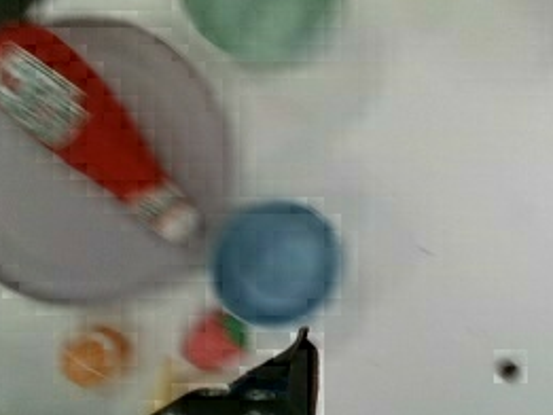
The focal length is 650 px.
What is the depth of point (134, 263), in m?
0.508
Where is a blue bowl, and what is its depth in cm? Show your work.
Location: (278, 255)
Endpoints: (212, 263), (340, 263)
Span in the image = 340 - 212 = 128 px
True span ≈ 9.5 cm
Depth = focal length · true span / span in the image = 650 · 9.5 / 128 = 48.2 cm
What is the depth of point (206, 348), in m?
0.506
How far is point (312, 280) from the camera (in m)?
0.492
